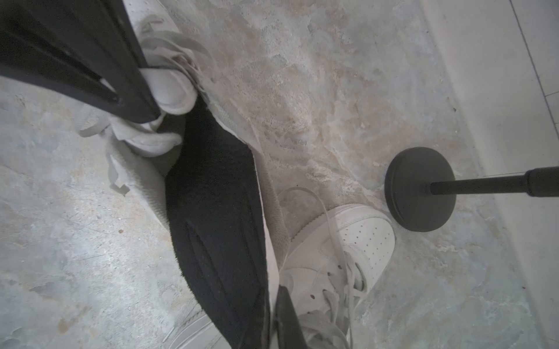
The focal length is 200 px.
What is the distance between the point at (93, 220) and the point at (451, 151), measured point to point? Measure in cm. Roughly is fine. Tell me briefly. 50 centimetres or so.
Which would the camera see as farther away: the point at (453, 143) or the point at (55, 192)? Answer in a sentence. The more distant is the point at (453, 143).
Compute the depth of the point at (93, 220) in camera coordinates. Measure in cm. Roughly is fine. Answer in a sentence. That's 20 centimetres.
